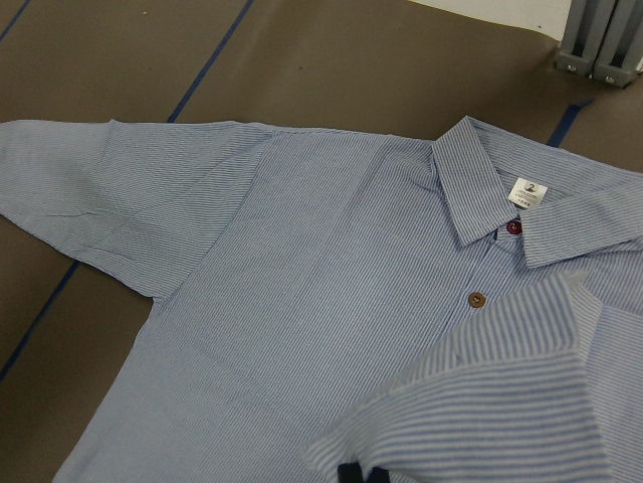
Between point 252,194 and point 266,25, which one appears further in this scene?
point 266,25

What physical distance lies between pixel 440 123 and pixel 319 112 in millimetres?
129

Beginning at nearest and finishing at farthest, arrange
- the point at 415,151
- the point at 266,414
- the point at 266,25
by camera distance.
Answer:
the point at 266,414, the point at 415,151, the point at 266,25

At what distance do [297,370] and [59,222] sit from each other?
0.36m

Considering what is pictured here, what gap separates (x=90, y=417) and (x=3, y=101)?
49.0 centimetres

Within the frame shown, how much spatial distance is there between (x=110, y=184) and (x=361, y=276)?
1.065ft

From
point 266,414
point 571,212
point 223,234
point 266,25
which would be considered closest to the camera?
point 571,212

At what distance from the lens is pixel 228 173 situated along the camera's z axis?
50.8 cm

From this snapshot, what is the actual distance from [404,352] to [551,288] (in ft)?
0.80

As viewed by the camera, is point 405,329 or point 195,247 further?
point 195,247

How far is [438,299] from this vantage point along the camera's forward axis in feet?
1.32

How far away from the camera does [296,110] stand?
50.9 centimetres

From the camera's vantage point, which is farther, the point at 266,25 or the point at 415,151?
the point at 266,25

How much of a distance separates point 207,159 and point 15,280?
0.942 feet

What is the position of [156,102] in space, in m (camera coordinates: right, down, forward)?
(-0.208, -0.172, 0.580)

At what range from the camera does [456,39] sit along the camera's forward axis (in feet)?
1.55

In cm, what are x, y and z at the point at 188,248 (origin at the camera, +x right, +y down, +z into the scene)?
(-14.4, 0.9, 49.8)

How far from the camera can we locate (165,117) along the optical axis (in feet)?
1.86

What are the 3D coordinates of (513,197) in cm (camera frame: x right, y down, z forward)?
(16.7, -3.7, 40.6)

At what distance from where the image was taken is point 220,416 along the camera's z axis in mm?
431

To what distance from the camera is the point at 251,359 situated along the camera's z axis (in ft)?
1.43

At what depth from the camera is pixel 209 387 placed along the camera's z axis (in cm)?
44.3

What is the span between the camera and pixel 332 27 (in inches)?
20.70
